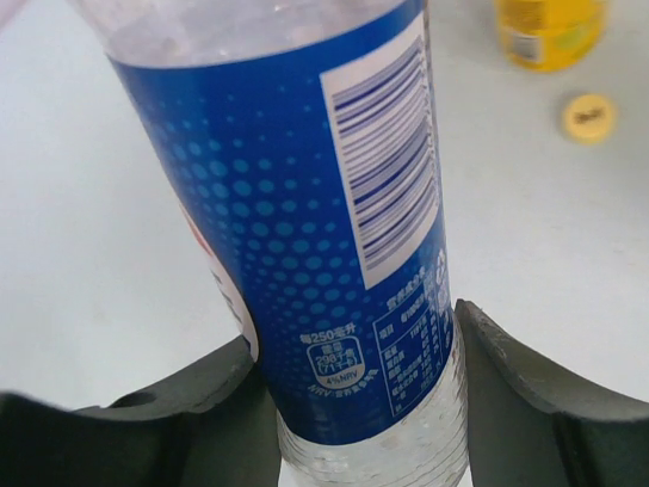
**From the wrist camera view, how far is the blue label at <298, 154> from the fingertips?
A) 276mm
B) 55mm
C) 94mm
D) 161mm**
C)

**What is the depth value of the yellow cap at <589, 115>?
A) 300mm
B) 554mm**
A)

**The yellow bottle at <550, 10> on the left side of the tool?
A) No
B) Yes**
A)

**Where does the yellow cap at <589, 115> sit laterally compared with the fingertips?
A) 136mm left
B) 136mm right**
B)

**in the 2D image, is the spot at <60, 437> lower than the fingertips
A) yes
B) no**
A)

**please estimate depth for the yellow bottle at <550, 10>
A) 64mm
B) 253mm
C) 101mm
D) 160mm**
B)

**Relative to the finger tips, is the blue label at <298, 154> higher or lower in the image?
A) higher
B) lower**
A)

